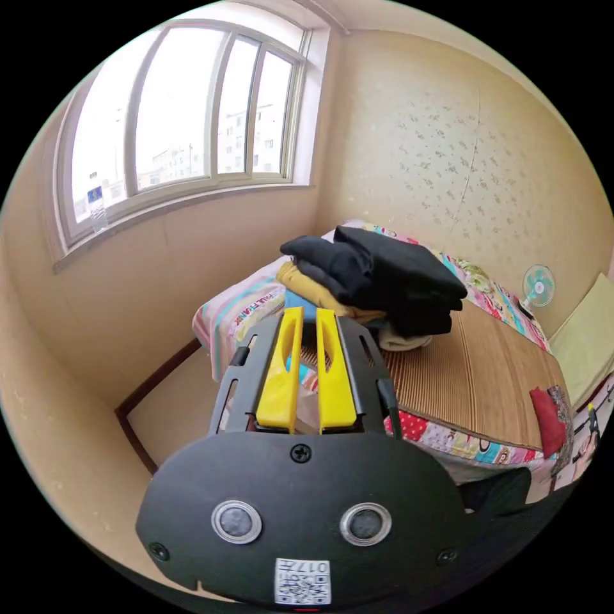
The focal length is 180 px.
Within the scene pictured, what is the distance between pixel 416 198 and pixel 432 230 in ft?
1.142

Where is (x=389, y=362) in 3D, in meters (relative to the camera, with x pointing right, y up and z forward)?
(0.244, -0.149, 0.508)

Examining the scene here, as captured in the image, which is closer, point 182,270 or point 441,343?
point 441,343

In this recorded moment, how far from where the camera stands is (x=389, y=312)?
460mm

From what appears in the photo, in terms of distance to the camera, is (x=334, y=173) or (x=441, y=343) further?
(x=334, y=173)

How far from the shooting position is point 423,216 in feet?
4.535

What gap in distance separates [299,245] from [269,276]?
19.9 cm

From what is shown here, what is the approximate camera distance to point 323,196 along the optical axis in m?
1.763

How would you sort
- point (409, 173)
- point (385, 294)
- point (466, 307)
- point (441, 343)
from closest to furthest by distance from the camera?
point (385, 294) < point (441, 343) < point (466, 307) < point (409, 173)

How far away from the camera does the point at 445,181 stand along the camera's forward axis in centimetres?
109.0

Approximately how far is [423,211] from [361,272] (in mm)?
1611

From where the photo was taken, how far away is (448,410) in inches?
15.03

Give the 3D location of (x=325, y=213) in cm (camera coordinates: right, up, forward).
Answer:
(18.8, 113.3, 185.9)

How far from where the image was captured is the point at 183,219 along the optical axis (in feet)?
2.556

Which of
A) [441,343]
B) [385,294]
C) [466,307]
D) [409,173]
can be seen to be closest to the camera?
[385,294]

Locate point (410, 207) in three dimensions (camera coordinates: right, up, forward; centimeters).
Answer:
(97.6, 102.1, 140.5)

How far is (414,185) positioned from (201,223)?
5.922 ft

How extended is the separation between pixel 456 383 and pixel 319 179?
6.794ft

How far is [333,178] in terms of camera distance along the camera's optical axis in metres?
1.598

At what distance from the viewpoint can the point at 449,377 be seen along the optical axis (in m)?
0.470

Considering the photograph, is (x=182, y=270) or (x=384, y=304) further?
(x=182, y=270)

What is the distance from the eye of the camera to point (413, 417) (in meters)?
0.373

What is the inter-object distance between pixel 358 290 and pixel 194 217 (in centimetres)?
101.4
